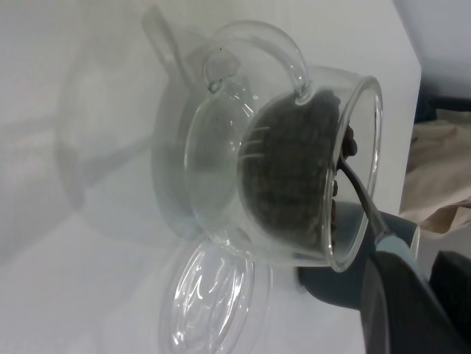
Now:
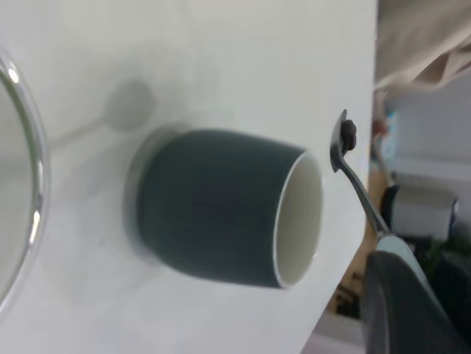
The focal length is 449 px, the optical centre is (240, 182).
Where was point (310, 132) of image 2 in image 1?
hidden
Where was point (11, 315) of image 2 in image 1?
[260, 280]
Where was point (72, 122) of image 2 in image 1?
hidden
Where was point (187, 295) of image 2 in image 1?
[305, 325]
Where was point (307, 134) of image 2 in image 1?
hidden
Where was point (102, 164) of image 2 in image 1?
hidden
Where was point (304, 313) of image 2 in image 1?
out of view
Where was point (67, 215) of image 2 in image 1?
hidden
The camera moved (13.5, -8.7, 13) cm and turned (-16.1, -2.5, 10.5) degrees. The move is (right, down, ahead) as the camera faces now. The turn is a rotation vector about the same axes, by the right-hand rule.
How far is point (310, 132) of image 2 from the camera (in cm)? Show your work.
Match in image 1: hidden, so can't triangulate
Estimated depth ~ 52.3 cm
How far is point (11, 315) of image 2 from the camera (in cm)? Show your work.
Match in image 1: (260, 280)
Lens distortion: small
With the camera's turn undone = (260, 280) rotated by (16.1, 2.5, -10.5) degrees = (285, 146)
Shift in x = 285 - 11 = 274 px
Pixels from centre = 285 - 240 = 45 px
Depth = (focal length * move right - pixels from centre * move ahead) / shift = (449 * 13.5 - 45 * 13) / 274 = (6061.5 - 585) / 274 = 5476.5 / 274 = 20.0 cm
